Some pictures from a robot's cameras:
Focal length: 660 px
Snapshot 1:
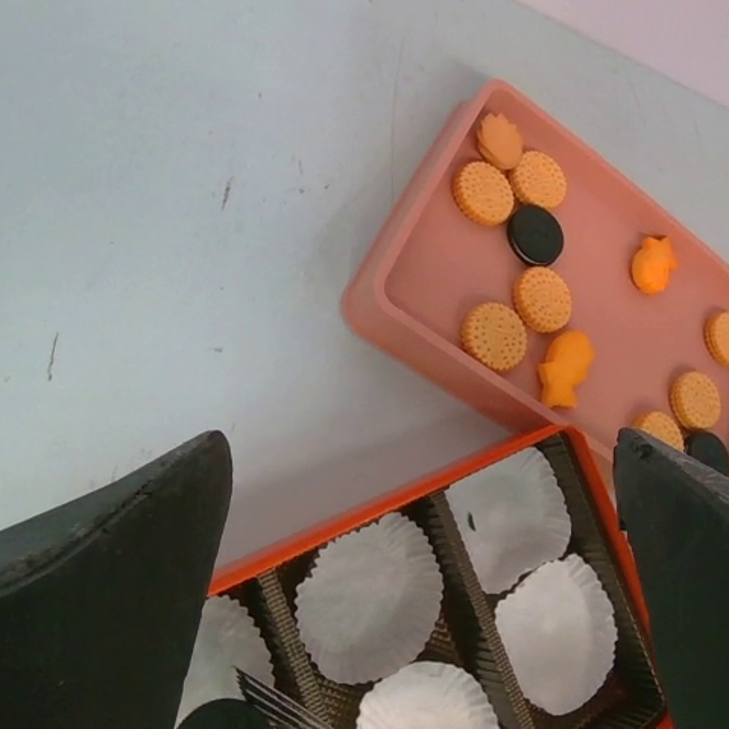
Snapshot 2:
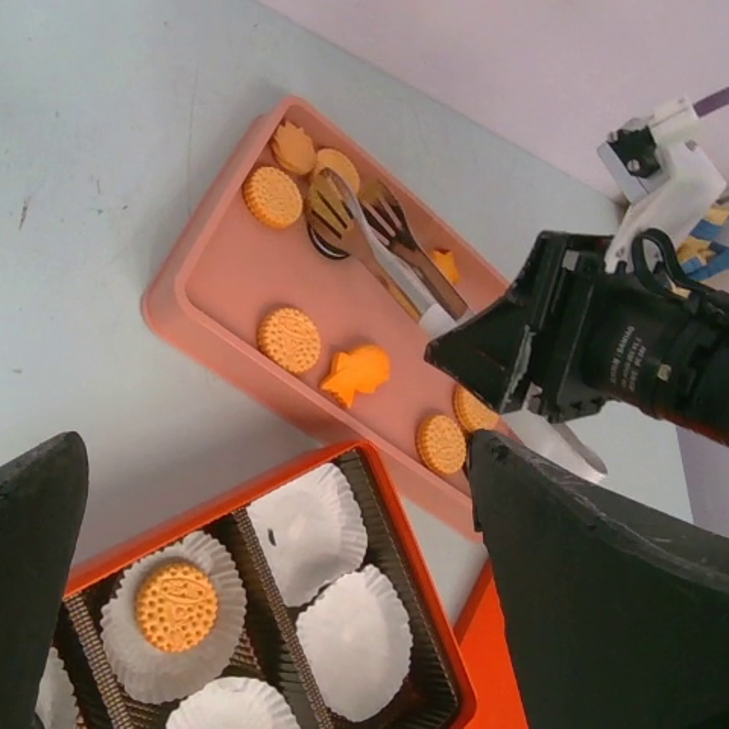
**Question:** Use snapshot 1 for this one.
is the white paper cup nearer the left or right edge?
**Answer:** right

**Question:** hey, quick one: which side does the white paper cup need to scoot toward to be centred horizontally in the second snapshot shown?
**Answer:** right

